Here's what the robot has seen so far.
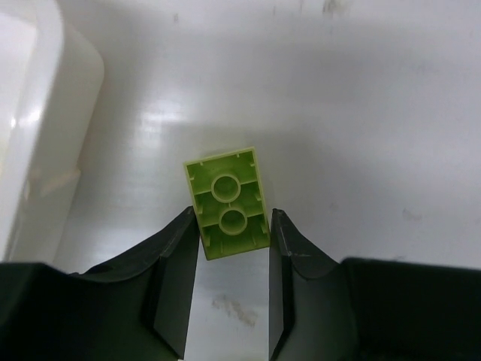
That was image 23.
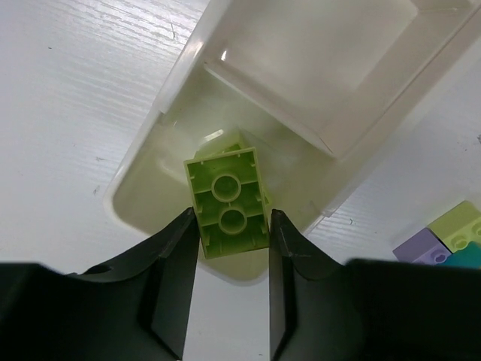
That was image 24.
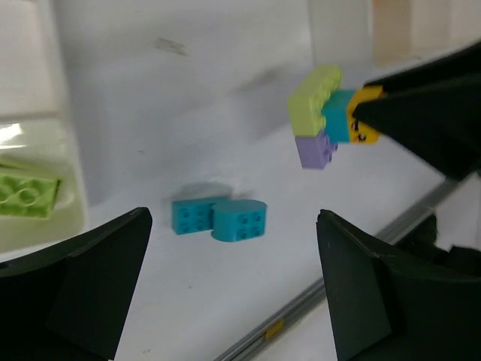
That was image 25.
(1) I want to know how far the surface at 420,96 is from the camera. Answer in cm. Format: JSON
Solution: {"answer_cm": 18.2}
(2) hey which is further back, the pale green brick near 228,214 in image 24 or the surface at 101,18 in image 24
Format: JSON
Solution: {"answer": "surface at 101,18 in image 24"}
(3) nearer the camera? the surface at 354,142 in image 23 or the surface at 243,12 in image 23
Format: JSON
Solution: {"answer": "surface at 243,12 in image 23"}
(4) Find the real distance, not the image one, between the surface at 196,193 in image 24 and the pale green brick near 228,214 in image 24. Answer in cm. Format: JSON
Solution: {"answer_cm": 1.8}
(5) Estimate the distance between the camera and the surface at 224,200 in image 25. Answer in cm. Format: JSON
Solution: {"answer_cm": 33.8}
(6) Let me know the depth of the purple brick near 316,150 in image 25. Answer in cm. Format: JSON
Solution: {"answer_cm": 23.3}
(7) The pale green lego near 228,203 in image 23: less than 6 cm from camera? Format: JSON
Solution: {"answer": false}
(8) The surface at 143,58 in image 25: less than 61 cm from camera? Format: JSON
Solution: {"answer": true}
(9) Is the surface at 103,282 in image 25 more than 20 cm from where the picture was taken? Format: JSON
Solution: {"answer": false}
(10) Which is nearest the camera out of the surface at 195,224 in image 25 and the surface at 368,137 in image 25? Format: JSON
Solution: {"answer": "surface at 368,137 in image 25"}
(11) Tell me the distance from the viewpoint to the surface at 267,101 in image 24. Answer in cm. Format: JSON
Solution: {"answer_cm": 17.8}
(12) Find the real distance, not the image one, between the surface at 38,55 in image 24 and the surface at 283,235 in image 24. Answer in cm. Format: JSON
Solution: {"answer_cm": 17.7}
